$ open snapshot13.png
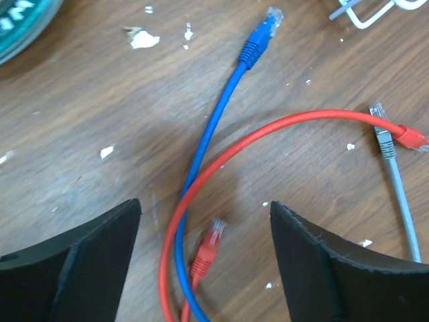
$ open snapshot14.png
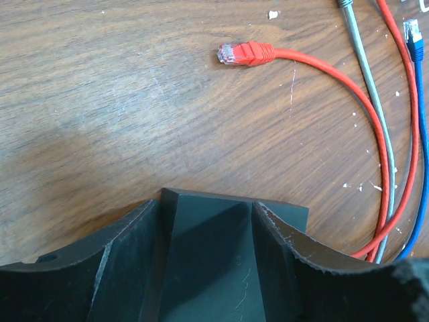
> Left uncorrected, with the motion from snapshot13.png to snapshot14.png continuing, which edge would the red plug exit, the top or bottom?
top
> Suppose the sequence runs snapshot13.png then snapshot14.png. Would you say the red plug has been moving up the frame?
yes
